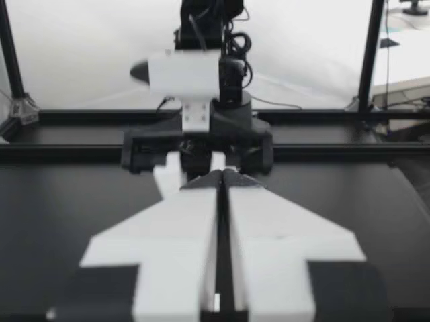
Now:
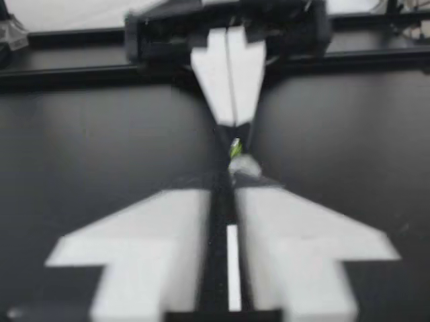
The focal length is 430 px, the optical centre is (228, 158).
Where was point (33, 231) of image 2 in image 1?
[34, 291]
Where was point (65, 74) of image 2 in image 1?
[71, 150]
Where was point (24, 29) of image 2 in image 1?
[36, 106]
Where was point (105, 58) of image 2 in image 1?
[107, 136]
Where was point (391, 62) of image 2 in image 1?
[361, 154]
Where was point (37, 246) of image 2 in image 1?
[37, 305]
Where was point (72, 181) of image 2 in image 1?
[72, 247]
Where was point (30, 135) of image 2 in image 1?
[35, 203]
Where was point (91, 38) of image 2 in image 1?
[95, 118]
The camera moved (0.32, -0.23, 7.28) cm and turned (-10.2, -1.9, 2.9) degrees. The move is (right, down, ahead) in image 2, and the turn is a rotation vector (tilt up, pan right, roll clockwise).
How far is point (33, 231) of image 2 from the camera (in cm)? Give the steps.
In image 1: (34, 291)
Lens distortion: small
Without the rotation = (34, 291) rotated by (10.2, 1.9, -2.9) degrees = (63, 218)
Disparity in x = 63 - 33 = 30 px
Pixels from centre = 63 - 228 = -165 px
Depth = (focal length · move right - pixels from centre · move ahead) / disparity = (430 · 0.32 - (-165) · 7.28) / 30 = (137.6 - (-1201.2)) / 30 = 1338.8 / 30 = 44.6 cm
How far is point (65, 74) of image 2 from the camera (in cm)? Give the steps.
In image 1: (71, 150)
Lens distortion: small
Without the rotation = (71, 150) rotated by (10.2, 1.9, -2.9) degrees = (82, 81)
Disparity in x = 82 - 65 = 17 px
Pixels from centre = 82 - 228 = -146 px
Depth = (focal length · move right - pixels from centre · move ahead) / disparity = (430 · 0.32 - (-146) · 7.28) / 17 = (137.6 - (-1062.88)) / 17 = 1200.48 / 17 = 70.6 cm
